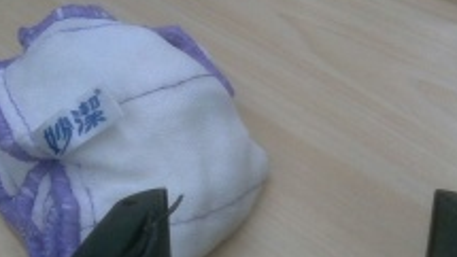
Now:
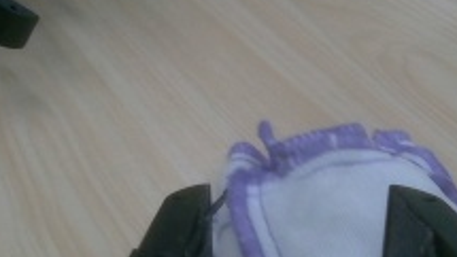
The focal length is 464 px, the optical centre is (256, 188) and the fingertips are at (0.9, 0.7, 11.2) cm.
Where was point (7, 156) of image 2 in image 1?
out of view
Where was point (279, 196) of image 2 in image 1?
[19, 69]
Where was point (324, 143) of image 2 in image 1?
[52, 17]
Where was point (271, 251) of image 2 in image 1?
[10, 112]
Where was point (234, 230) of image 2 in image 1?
out of view
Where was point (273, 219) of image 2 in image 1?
[13, 87]
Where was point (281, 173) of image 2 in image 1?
[23, 53]
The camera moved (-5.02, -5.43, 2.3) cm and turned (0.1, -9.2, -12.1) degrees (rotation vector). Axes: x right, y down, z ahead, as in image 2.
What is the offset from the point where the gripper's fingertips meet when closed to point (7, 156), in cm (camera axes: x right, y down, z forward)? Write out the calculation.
In image 1: out of view, so can't triangulate
Depth by eye ≈ 21.9 cm
Right of the camera = (x - centre x) × depth / focal length = (7 - 256) × 21.9 / 464 = -11.8 cm
Down from the camera = (y - centre y) × depth / focal length = (156 - 188) × 21.9 / 464 = -1.5 cm
From the fingertips = (right, down, depth) - fingertips = (-11.8, -1.5, 21.9) - (0.9, 0.7, 11.2) = (-12.7, -2.2, 10.7) cm
Is that point where the fingertips would close? no
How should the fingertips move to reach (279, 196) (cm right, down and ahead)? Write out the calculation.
In image 1: (19, 69)
Lens distortion: small
With the camera's turn undone = (19, 69) rotated by (-0.1, 9.2, 12.1) degrees = (134, 40)
Parallax in y = 40 - 196 = -156 px
Pixels from centre = 40 - 188 = -148 px
Depth = (focal length × move down - pixels from centre × move ahead) / parallax = (464 × (-5.43) - (-148) × 2.3) / (-156) = (-2519.52 - (-340.4)) / (-156) = -2179.12 / (-156) = 14.0 cm
Right of the camera = (x - centre x) × depth / focal length = (279 - 256) × 14.0 / 464 = 0.7 cm
Down from the camera = (y - centre y) × depth / focal length = (196 - 188) × 14.0 / 464 = 0.2 cm
From the fingertips = (right, down, depth) - fingertips = (0.7, 0.2, 14.0) - (0.9, 0.7, 11.2) = (-0.2, -0.5, 2.8) cm
Is that point where the fingertips would close? no
